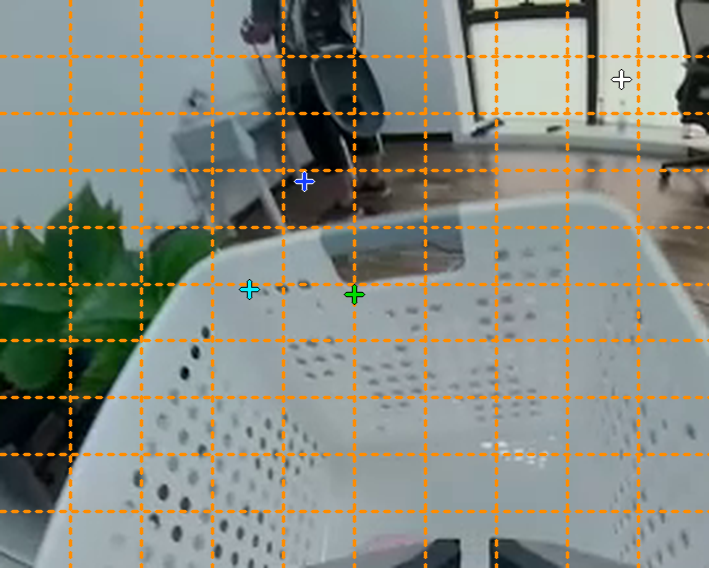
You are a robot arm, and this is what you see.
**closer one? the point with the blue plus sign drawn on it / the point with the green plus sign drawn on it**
The point with the green plus sign drawn on it is closer.

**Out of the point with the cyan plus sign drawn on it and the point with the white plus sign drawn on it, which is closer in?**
The point with the cyan plus sign drawn on it.

